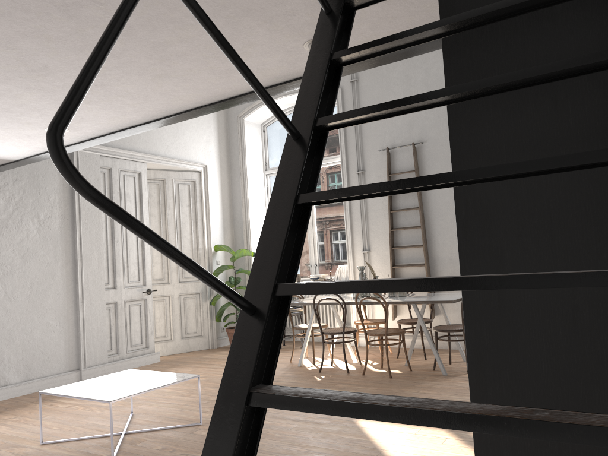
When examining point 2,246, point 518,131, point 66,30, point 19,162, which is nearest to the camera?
point 518,131

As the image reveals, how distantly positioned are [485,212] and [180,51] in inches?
80.8

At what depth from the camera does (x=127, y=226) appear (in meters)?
0.91

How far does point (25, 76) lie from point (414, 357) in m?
5.13

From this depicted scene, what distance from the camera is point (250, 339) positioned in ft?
3.76

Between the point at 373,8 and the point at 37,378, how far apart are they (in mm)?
5442

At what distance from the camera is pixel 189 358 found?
745 centimetres

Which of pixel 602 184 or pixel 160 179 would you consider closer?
pixel 602 184

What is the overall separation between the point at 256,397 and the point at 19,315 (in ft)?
18.5

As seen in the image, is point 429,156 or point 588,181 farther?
point 429,156

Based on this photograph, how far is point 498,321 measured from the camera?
5.32 ft

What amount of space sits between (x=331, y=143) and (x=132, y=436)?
5701mm

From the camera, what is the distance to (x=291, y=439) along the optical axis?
372 centimetres

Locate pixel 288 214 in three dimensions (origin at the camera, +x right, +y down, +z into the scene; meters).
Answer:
(-0.04, -0.04, 1.28)

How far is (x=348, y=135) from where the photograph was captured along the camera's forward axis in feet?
25.6

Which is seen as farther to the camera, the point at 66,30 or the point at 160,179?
the point at 160,179

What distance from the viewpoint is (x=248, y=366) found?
1113mm

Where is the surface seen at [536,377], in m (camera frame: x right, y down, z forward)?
(0.69, 0.43, 1.56)

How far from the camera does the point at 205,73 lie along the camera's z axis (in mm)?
3305

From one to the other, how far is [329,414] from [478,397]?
860mm

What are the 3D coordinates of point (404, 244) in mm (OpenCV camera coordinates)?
(1393, 171, 7288)

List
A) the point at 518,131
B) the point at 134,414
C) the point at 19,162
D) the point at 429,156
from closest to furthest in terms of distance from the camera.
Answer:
the point at 518,131
the point at 134,414
the point at 19,162
the point at 429,156

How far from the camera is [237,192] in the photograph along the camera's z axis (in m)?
8.93
